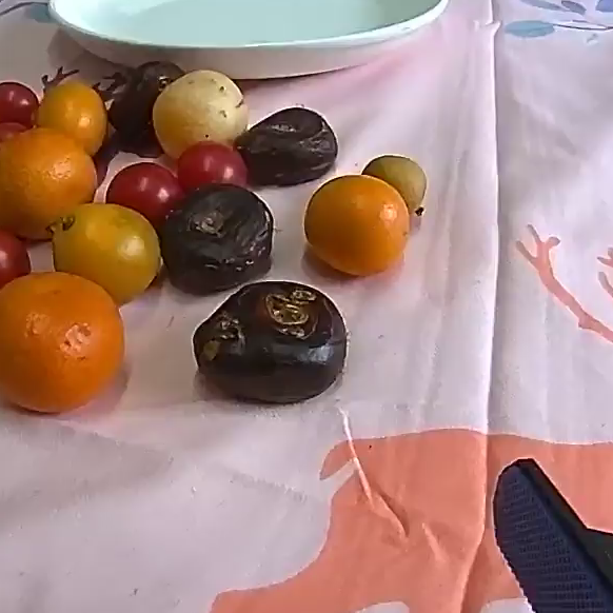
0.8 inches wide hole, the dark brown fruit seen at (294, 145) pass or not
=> No.
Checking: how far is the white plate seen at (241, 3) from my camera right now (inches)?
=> It's 16.7 inches away.
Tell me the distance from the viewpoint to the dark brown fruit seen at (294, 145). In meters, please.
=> I'd say 0.262 meters.
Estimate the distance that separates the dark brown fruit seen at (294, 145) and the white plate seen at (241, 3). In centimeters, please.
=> Just about 21.4 centimeters.
